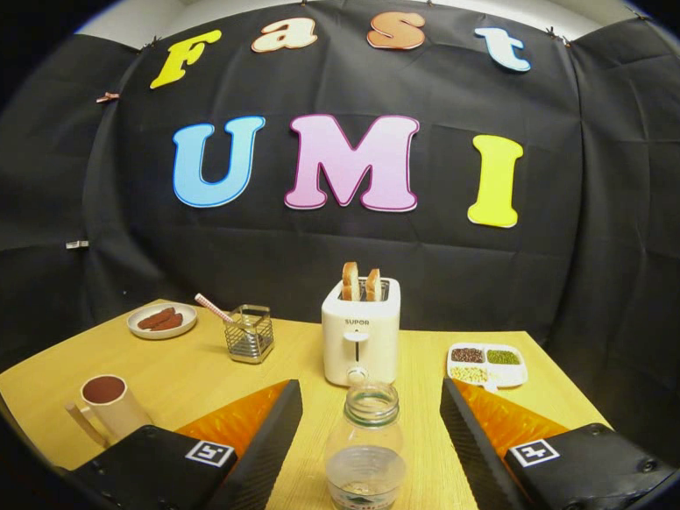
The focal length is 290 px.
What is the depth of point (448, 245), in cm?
73.4
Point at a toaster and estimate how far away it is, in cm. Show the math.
Position in the image: (357, 322)
Edge pixels: (322, 331), (398, 331)
Apparent size = 398 − 322 = 76 px
Actual size ≈ 11.3 cm
Distance = focal length × actual size / apparent size = 290 × 11.3 / 76 = 43.1 cm
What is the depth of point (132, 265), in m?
0.80
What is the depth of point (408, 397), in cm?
41.4
